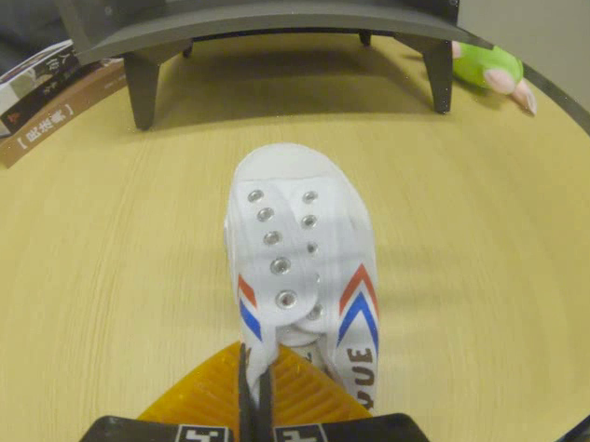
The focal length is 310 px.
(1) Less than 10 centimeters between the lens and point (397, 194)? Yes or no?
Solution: no
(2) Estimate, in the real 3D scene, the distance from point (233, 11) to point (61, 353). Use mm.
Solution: roughly 333 millimeters
